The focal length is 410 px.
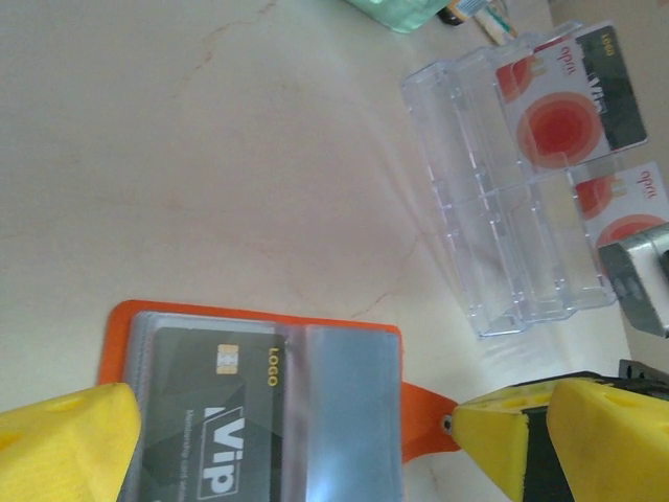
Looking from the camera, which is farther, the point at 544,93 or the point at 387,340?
the point at 544,93

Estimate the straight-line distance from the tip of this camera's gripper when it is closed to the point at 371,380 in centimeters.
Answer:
11.9

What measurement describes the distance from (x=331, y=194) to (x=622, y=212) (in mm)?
218

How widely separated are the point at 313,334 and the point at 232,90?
0.124 meters

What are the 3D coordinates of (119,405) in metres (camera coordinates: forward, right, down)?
(0.088, -0.047, 0.033)

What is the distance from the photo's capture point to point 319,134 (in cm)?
23.3

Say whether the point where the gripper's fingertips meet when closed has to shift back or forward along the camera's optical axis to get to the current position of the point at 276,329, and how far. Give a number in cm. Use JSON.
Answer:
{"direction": "forward", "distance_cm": 8.7}

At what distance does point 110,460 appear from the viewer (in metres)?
0.084

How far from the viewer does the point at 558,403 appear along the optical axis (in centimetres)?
9.0

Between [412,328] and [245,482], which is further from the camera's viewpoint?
[412,328]

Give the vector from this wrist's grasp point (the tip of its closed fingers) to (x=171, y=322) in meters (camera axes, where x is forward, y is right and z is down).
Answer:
(0.060, -0.063, -0.008)

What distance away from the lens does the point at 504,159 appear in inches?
11.85

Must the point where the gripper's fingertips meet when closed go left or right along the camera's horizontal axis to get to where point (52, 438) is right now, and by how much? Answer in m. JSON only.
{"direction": "left", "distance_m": 0.049}

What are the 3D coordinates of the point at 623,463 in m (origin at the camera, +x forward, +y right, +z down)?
(0.070, 0.050, 0.037)

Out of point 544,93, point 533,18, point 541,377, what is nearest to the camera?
point 544,93

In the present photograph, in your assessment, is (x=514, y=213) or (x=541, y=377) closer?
(x=514, y=213)

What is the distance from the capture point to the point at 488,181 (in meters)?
0.302

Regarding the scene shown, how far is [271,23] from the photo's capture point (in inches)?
8.91

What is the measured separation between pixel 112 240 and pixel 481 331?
251mm

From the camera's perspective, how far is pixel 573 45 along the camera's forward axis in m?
0.286

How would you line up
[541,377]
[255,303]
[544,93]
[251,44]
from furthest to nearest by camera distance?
1. [541,377]
2. [544,93]
3. [251,44]
4. [255,303]

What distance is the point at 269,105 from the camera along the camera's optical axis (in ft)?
0.701

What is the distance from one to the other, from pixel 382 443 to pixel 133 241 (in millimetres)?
148

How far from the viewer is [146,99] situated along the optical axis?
171 mm

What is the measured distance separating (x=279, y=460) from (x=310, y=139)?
0.160 metres

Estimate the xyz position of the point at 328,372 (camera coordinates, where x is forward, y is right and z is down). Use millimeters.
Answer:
(192, -3, 57)

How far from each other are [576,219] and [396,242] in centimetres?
14.7
